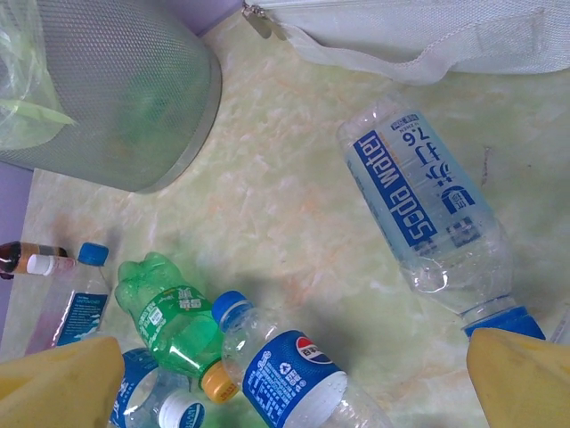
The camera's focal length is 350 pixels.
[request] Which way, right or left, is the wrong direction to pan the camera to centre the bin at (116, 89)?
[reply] right
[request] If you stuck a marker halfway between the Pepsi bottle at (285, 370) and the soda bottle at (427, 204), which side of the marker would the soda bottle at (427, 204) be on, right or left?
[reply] right
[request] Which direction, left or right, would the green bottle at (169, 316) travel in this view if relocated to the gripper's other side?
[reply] right
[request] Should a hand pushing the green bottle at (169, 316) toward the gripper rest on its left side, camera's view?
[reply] yes
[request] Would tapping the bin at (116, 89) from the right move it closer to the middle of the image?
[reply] no
